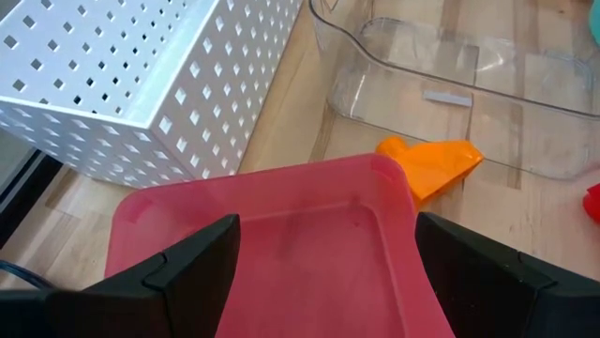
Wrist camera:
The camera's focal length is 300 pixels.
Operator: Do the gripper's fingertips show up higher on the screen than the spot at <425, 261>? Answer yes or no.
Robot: yes
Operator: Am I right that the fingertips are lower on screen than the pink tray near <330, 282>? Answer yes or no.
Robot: no
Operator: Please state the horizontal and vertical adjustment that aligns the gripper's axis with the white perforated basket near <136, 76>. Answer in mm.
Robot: left 184 mm, then up 42 mm
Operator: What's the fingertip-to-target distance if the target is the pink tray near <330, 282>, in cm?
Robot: 13.2 cm
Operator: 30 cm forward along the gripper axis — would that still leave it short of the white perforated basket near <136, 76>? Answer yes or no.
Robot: no
